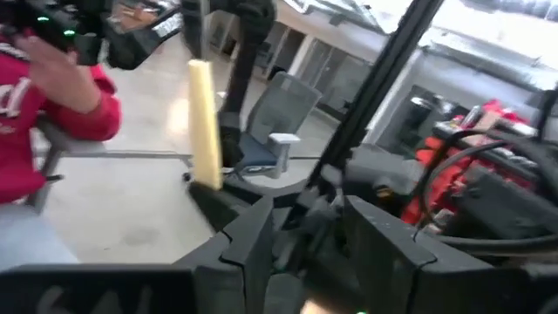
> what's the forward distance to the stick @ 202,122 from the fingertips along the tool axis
About 3.0 in along the axis.
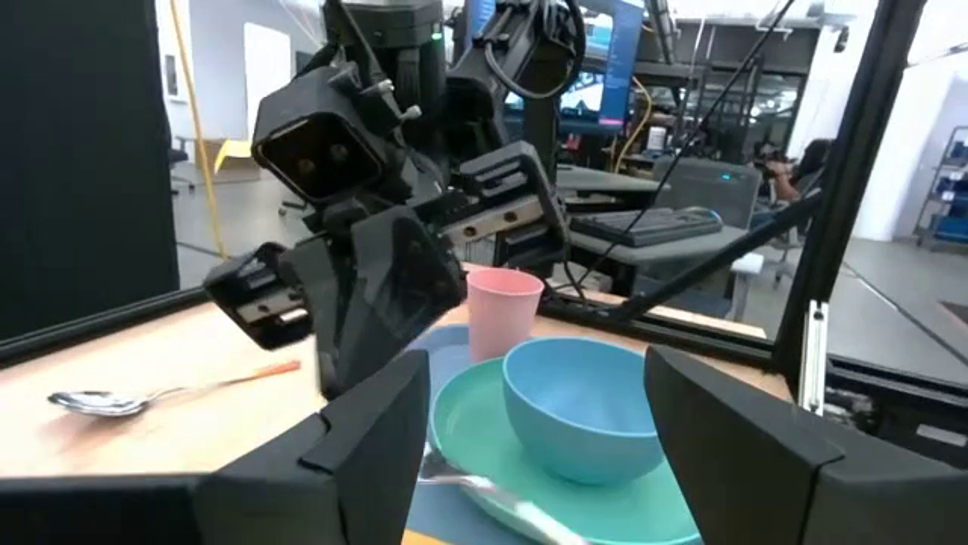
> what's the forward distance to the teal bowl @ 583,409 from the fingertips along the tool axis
About 11.2 in along the axis.
